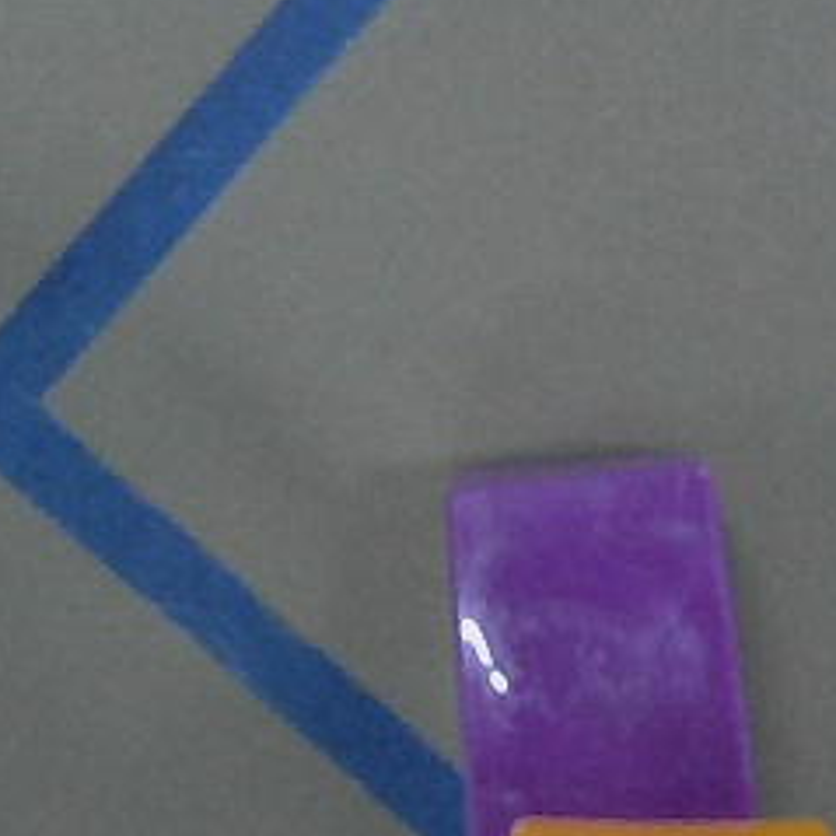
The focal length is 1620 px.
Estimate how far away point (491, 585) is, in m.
0.182
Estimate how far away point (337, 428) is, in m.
0.203
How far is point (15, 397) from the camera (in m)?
0.202
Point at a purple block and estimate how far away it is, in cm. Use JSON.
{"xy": [599, 687], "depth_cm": 18.0}
